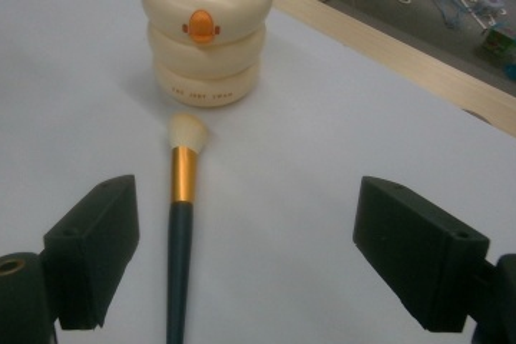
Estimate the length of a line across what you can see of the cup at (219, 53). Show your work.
True size ≈ 9.1 cm
Opposite edges: (152, 53), (260, 53)
Size in pixels = 260 − 152 = 108 px
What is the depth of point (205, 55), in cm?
23.9
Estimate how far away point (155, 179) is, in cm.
24.6
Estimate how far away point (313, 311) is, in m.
0.196
